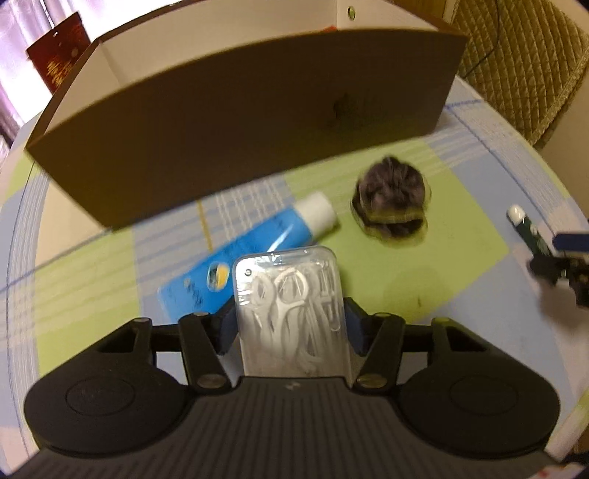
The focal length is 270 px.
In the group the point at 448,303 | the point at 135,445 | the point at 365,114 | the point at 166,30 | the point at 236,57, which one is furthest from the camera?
the point at 166,30

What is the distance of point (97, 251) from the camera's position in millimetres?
208

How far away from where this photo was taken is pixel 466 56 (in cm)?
55.5

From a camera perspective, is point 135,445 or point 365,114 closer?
point 135,445

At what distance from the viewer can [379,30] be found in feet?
0.425

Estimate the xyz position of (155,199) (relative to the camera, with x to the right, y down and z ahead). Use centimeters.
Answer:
(-11.3, -2.9, 20.5)

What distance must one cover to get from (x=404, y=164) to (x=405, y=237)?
53 millimetres

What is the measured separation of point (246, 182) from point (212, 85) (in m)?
0.100

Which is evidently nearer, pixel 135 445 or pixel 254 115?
pixel 135 445

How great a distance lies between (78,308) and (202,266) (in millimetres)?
134

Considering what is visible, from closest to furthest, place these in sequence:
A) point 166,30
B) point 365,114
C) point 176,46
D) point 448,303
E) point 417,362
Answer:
point 417,362
point 448,303
point 365,114
point 166,30
point 176,46

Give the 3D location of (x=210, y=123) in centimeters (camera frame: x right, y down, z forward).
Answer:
(-5.3, -7.3, 16.2)

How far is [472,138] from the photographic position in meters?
0.241

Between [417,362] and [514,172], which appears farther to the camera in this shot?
[514,172]

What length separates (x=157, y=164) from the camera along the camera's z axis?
0.174 meters

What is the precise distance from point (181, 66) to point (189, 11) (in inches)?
9.61

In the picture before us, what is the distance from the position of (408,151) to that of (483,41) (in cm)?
66.7

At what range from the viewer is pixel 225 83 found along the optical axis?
139mm

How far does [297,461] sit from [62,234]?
0.311 meters

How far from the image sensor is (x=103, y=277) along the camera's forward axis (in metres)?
0.196

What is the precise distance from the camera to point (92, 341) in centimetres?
16.8

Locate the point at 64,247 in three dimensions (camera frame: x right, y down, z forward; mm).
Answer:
(-237, 12, 212)

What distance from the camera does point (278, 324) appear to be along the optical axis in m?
0.129
